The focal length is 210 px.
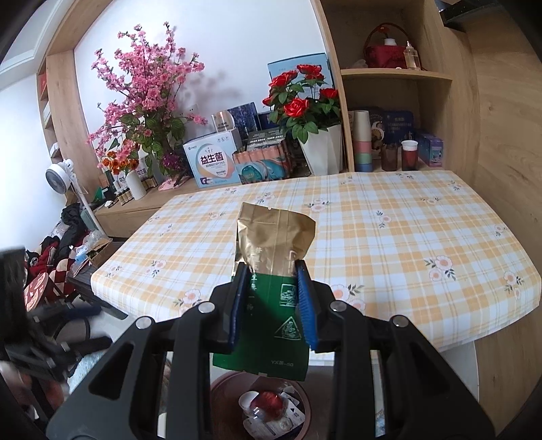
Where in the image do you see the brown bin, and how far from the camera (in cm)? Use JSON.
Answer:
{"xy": [221, 389], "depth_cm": 39.0}

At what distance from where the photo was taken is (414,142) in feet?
1.961

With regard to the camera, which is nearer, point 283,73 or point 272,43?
point 283,73

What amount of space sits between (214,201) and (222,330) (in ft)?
2.274

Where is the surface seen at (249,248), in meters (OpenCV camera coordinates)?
(-0.013, 0.018, 0.120)

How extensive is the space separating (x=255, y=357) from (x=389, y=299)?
0.265 metres

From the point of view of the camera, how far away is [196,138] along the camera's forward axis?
1.163 meters

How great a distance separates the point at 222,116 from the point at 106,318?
1.412m

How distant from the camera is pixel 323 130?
63.7 centimetres

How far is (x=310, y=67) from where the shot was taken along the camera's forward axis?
54.0 centimetres

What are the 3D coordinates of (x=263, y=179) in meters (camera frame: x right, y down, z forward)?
(-0.031, -0.146, 0.797)

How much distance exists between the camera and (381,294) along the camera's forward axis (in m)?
0.278

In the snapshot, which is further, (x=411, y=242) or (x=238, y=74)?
(x=238, y=74)

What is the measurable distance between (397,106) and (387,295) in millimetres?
900

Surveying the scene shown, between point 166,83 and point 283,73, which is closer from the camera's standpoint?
point 283,73

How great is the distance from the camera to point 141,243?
23.37 inches

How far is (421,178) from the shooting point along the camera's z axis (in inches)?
21.54

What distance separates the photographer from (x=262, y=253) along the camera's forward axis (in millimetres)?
117
